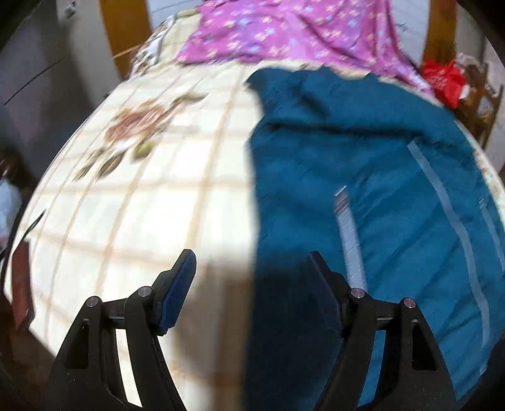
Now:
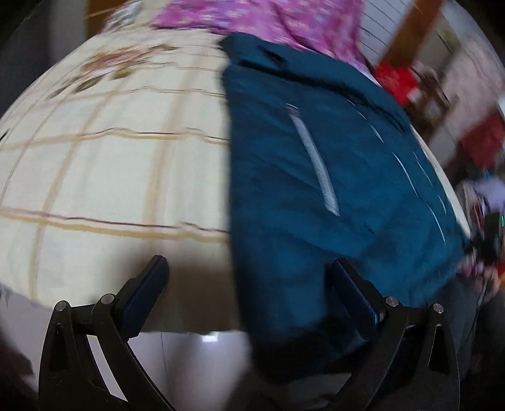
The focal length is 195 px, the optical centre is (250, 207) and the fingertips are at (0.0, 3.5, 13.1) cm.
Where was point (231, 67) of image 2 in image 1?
[260, 135]
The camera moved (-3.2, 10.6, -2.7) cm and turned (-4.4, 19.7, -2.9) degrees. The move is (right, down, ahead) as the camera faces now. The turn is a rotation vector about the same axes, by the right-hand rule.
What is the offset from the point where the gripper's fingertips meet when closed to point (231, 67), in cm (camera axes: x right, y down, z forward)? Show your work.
In image 1: (260, 135)
Lens distortion: too large to triangulate
Estimated depth: about 23.4 cm
Right of the camera: about -2.8 cm
Down from the camera: about -20.7 cm
From the fingertips = (right, down, depth) - fingertips = (-2.8, -20.7, 23.4) - (0.0, 3.5, 13.1) = (-2.8, -24.2, 10.3) cm
Between the fingers? no
